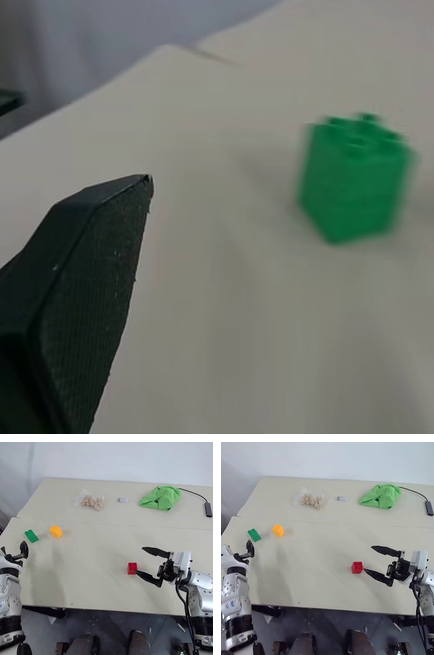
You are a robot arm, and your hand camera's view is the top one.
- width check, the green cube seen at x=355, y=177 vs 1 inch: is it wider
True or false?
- true
